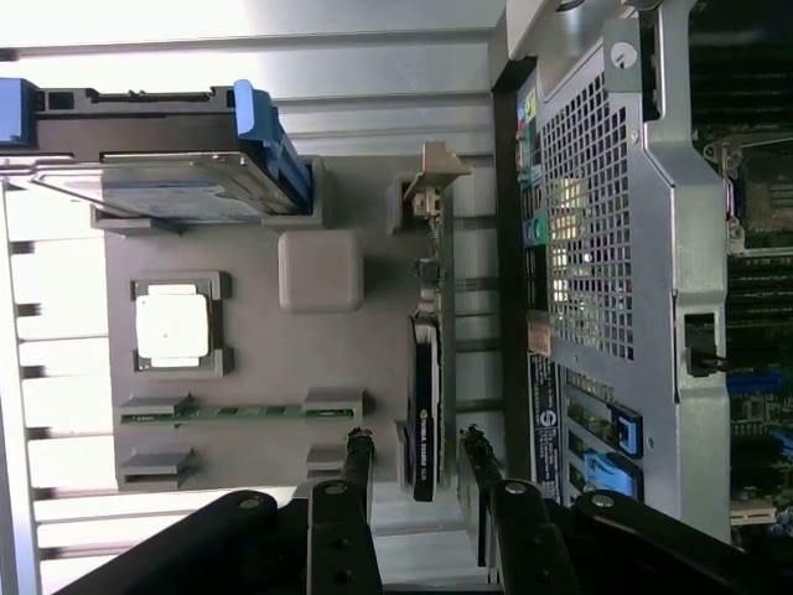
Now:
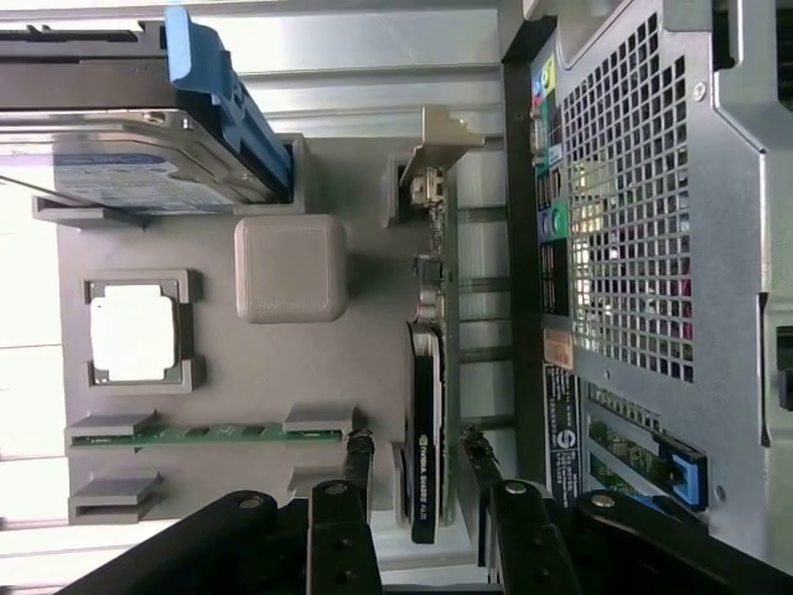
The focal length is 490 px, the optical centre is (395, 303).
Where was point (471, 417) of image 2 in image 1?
[465, 400]
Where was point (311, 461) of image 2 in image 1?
[326, 438]
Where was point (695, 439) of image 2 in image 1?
[635, 404]
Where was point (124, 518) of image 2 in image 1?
[166, 486]
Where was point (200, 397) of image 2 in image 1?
[229, 381]
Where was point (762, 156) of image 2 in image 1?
[672, 189]
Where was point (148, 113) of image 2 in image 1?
[216, 155]
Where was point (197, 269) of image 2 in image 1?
[227, 271]
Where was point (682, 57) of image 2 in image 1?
[623, 108]
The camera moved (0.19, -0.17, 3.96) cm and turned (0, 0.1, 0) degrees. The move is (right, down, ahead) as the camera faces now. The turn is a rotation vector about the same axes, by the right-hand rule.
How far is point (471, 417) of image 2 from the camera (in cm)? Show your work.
Same point in image 1: (465, 400)
Lens distortion: small
Without the rotation = (465, 400) rotated by (0, -0.1, 0) degrees = (464, 400)
Disparity in y = 400 - 417 = -17 px
Pixels from centre = 400 - 303 = 97 px
Depth = (focal length * move down - pixels from centre * move ahead) / disparity = (490 * (-0.17) - 97 * 3.96) / (-17) = (-83.3 - 384.12) / (-17) = -467.42 / (-17) = 27.5 cm
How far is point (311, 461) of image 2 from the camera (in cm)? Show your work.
Same point in image 1: (326, 438)
Lens distortion: small
Without the rotation = (326, 438) rotated by (0, -0.1, 0) degrees = (325, 438)
Disparity in y = 438 - 461 = -23 px
Pixels from centre = 438 - 303 = 135 px
Depth = (focal length * move down - pixels from centre * move ahead) / disparity = (490 * (-0.17) - 135 * 3.96) / (-23) = (-83.3 - 534.6) / (-23) = -617.9 / (-23) = 26.9 cm
